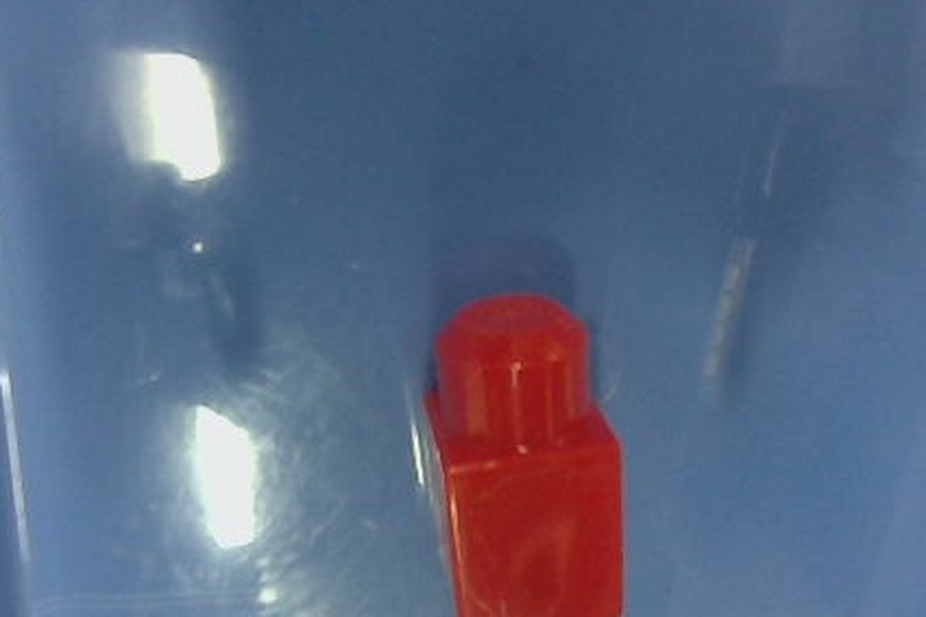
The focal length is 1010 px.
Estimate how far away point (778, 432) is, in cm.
20.2
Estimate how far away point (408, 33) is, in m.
0.159
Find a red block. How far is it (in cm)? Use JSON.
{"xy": [524, 443], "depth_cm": 16.6}
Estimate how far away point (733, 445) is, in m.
0.202
